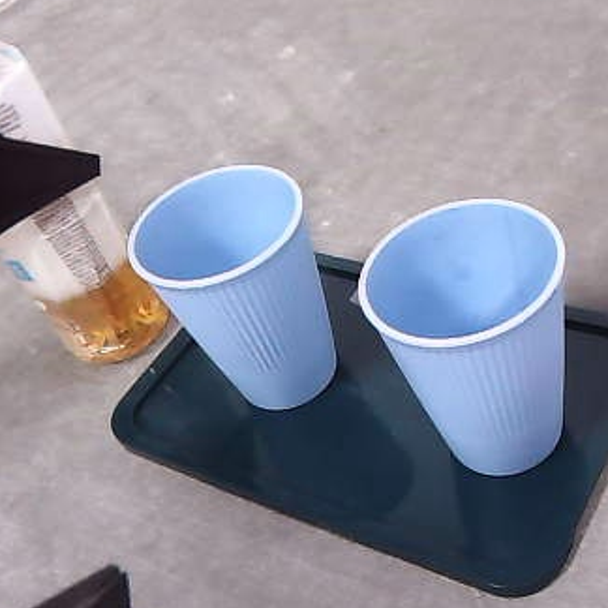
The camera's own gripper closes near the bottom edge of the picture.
### How far forward along the gripper's pointing direction does the bottle @ 85,276 sit relative to the gripper's fingertips?
Options: 0.354 meters | 0.228 meters
0.354 meters

### Compared with the jaws, is the bottle @ 85,276 on the left or the right?
Options: left | right
left

